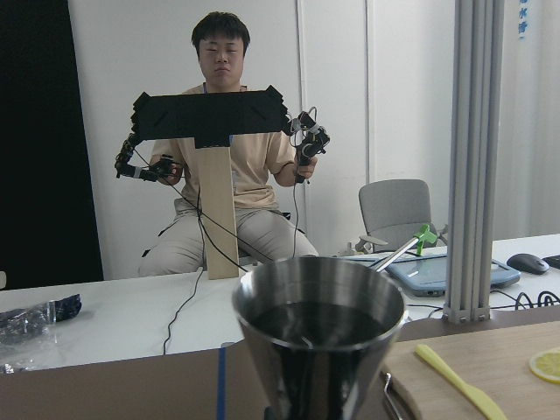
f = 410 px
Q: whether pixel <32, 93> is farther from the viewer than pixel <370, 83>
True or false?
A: false
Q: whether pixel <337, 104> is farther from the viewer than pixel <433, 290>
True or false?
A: true
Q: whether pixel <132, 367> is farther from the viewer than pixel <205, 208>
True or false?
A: false
